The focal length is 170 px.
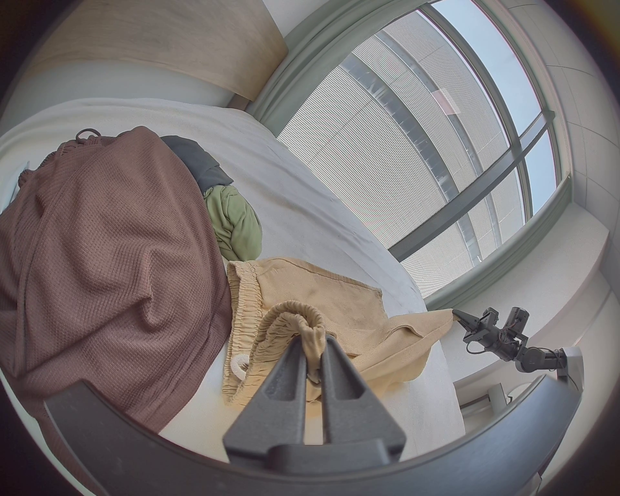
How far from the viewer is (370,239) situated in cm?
99.9

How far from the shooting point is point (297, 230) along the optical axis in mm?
404

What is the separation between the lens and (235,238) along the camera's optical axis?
218 mm

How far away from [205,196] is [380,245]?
117.4 cm

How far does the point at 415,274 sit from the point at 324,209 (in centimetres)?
134.1

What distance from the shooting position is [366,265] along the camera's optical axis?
24.69 inches

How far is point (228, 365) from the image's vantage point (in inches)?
5.31

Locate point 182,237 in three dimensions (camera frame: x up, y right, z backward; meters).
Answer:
(0.012, -0.129, -0.145)

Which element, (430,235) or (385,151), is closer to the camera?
(385,151)

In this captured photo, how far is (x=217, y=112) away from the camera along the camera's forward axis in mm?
502

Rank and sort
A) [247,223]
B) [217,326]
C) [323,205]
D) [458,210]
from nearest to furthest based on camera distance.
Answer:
[217,326] < [247,223] < [323,205] < [458,210]

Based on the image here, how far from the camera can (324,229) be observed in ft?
1.705

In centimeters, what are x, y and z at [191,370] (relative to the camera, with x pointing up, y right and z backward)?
(-10.8, -10.5, -10.9)

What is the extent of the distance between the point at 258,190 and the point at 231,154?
0.443 feet

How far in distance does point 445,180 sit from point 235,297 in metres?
1.597

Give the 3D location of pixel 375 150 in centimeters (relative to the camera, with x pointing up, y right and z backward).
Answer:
(68.3, 45.9, -101.7)

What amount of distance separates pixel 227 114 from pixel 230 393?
0.894 meters

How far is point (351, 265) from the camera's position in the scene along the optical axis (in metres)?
0.506

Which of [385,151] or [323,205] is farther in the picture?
[385,151]

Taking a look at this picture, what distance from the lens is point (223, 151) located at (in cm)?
36.1

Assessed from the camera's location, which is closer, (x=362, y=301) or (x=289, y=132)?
(x=362, y=301)

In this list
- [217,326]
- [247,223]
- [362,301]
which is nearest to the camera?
[217,326]

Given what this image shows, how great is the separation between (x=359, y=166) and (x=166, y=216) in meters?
1.221
